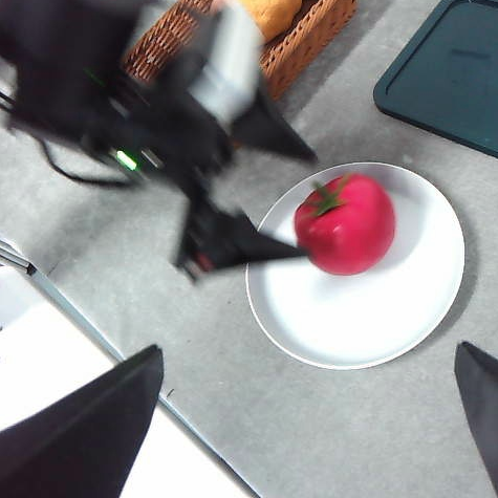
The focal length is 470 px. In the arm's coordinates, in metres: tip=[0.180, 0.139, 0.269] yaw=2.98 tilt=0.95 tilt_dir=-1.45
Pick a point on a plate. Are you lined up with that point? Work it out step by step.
Plate: pixel (385, 309)
Going straight down, the gripper lands at: (439, 461)
Gap right in the picture ~ -0.026 m
Gap up in the picture ~ 0.109 m
Picture right, in the arm's axes = (cos(yaw), sin(yaw)) = (cos(2.98), sin(2.98)) = (-0.987, 0.161)
Picture up, in the arm's axes = (-sin(yaw), cos(yaw)) = (-0.161, -0.987)
Move = gap right * picture right + gap up * picture up = -0.026 * (-0.987, 0.161) + 0.109 * (-0.161, -0.987) = (0.008, -0.112) m
Target = tip + move = (0.180, 0.139) + (0.008, -0.112) = (0.188, 0.027) m
Distance to move = sqrt(0.008**2 + (-0.112)**2) = 0.112 m
Lined up (within 0.02 m)? 0.112 >= 0.02, so no
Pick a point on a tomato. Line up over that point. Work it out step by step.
Tomato: pixel (346, 224)
Going straight down, the gripper lands at: (439, 461)
Gap right in the picture ~ -0.034 m
Gap up in the picture ~ 0.145 m
Picture right, in the arm's axes = (cos(yaw), sin(yaw)) = (cos(2.98), sin(2.98)) = (-0.987, 0.161)
Picture up, in the arm's axes = (-sin(yaw), cos(yaw)) = (-0.161, -0.987)
Move = gap right * picture right + gap up * picture up = -0.034 * (-0.987, 0.161) + 0.145 * (-0.161, -0.987) = (0.010, -0.149) m
Target = tip + move = (0.180, 0.139) + (0.010, -0.149) = (0.190, -0.010) m
Distance to move = sqrt(0.010**2 + (-0.149)**2) = 0.149 m
Lined up before moving (within 0.02 m)? 0.149 >= 0.02, so no
